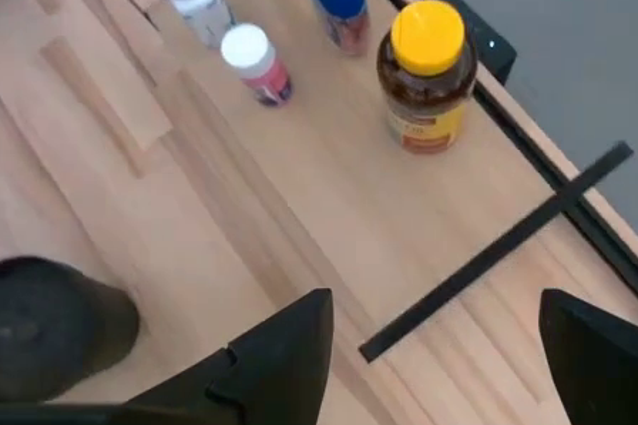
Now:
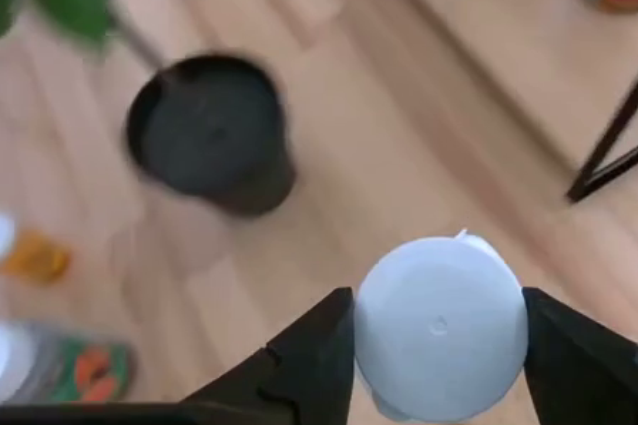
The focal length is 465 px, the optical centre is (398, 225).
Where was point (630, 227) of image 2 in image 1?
[439, 356]
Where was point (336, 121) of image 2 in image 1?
[173, 261]
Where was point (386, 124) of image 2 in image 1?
[221, 261]
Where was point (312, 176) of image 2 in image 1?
[155, 320]
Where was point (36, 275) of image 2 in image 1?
out of view
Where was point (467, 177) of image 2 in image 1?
hidden
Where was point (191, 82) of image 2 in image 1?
[3, 279]
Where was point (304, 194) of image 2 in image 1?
[149, 341]
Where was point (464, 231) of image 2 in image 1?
hidden
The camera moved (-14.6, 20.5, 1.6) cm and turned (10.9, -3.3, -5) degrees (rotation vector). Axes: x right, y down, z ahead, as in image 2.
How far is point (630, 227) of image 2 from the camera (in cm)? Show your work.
In image 1: (439, 356)
Lens distortion: small
Corrected for the turn = (439, 356) rotated by (-10.9, 3.3, 5) degrees = (454, 464)
Parallax in y = 464 - 227 = 237 px
Pixels from centre = 464 - 225 = 239 px
Depth = (focal length × move down - pixels from centre × move ahead) / parallax = (465 × 20.5 - 239 × 1.6) / 237 = (9532.5 - 382.4) / 237 = 9150.1 / 237 = 38.6 cm
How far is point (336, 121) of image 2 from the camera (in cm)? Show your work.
In image 1: (173, 261)
Lens distortion: small
Corrected for the turn = (173, 261) rotated by (-10.9, 3.3, 5) degrees = (193, 331)
Parallax in y = 331 - 121 = 210 px
Pixels from centre = 331 - 225 = 106 px
Depth = (focal length × move down - pixels from centre × move ahead) / parallax = (465 × 20.5 - 106 × 1.6) / 210 = (9532.5 - 169.6) / 210 = 9362.9 / 210 = 44.6 cm
